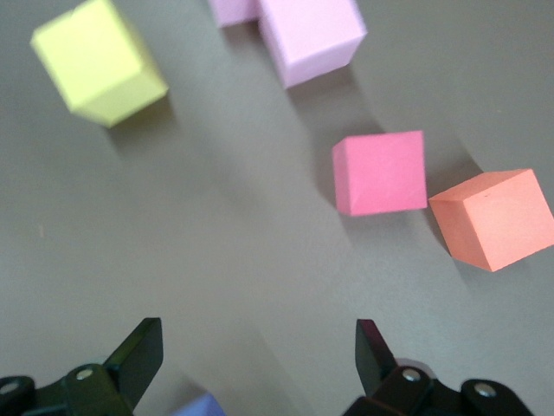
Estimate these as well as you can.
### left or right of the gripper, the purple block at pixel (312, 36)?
right

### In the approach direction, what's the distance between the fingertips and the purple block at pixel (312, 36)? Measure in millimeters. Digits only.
101

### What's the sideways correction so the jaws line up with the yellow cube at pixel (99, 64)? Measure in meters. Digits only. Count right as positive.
-0.124

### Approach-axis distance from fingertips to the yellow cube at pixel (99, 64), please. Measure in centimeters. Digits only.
9.8

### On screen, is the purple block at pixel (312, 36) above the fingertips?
yes

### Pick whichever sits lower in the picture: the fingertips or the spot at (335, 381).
the spot at (335, 381)

